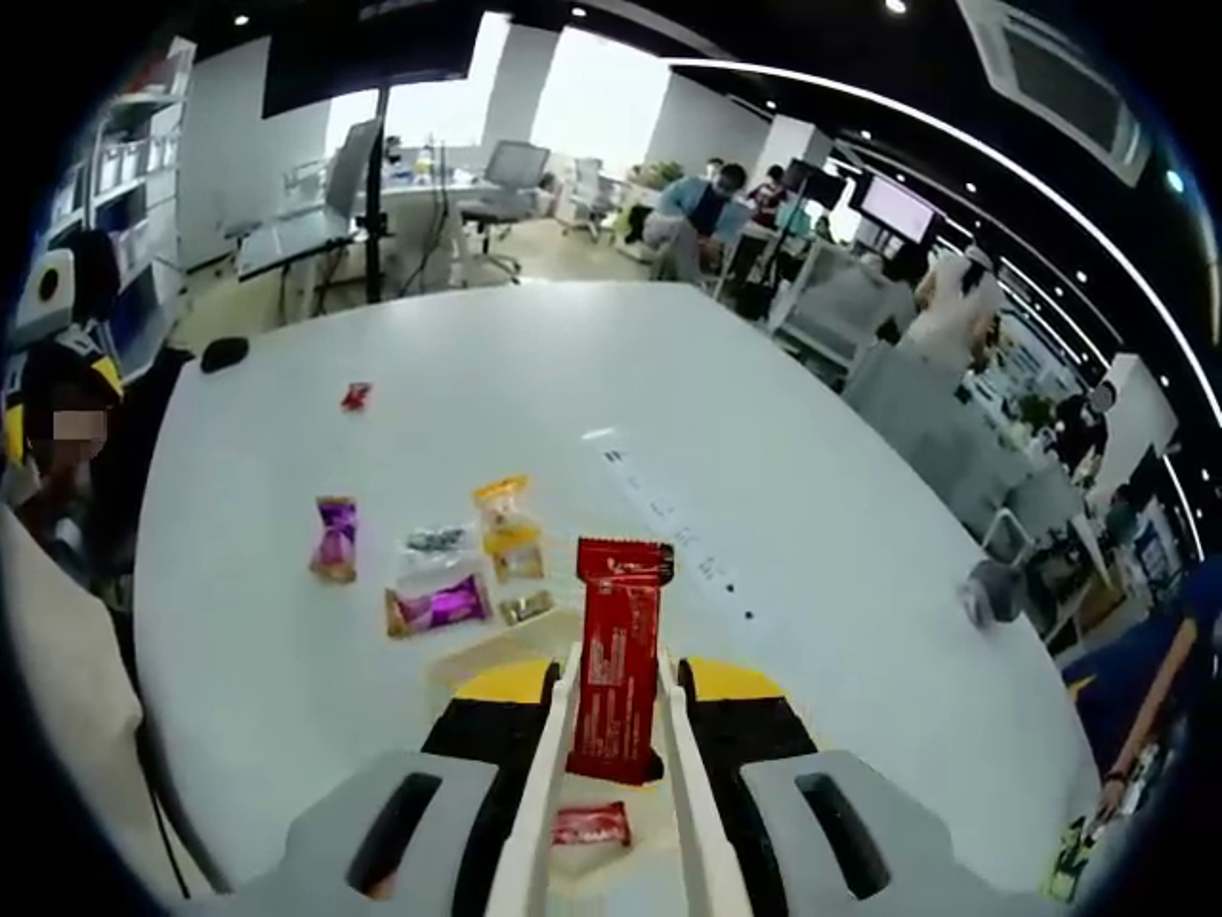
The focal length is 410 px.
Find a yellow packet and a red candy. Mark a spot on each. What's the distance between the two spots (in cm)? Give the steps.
Yellow packet: pixel (510, 530), depth ≈ 34.8 cm
Red candy: pixel (625, 574), depth ≈ 14.7 cm
Difference across the image ≈ 9.9 cm
Depth difference = 34.8 - 14.7 = 20.1 cm
Total distance = sqrt(difference across the image^2 + depth difference^2) = sqrt(9.9^2 + 20.1^2) = 22.4 cm
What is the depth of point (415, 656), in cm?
25.9
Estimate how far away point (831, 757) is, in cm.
5.1
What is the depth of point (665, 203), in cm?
212.9
